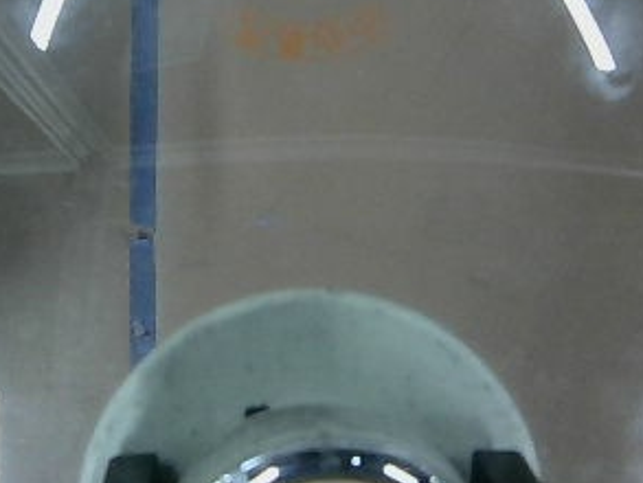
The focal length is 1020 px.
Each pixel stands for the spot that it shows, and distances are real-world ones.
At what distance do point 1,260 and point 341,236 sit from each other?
0.417 feet

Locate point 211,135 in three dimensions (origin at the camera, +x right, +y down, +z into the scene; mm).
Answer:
(-42, -40, 384)

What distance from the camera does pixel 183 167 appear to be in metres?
0.387

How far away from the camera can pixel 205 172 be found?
15.26 inches

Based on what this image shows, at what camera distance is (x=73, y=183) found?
0.379m

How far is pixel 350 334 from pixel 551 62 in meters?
0.249

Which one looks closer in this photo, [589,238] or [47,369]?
[47,369]

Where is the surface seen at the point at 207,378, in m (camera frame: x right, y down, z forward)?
(-0.017, 0.020, 0.151)

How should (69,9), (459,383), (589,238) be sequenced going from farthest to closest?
(589,238) → (69,9) → (459,383)

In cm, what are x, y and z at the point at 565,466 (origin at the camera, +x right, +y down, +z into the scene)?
(10.0, 9.2, 44.3)

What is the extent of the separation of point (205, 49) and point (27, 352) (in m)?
0.131

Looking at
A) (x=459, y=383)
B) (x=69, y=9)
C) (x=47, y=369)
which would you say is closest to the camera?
(x=459, y=383)

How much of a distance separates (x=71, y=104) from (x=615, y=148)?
204 mm

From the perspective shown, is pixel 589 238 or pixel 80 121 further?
pixel 589 238

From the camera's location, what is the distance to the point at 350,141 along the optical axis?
0.386 metres

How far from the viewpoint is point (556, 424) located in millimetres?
437

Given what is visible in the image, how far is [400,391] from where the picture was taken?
0.500ft

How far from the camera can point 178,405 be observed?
151 mm

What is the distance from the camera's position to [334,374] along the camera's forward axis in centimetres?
15.1

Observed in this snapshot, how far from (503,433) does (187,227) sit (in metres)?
0.250

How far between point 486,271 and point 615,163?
0.208 ft

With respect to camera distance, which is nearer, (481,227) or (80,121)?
(80,121)

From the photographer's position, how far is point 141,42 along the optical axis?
1.212ft
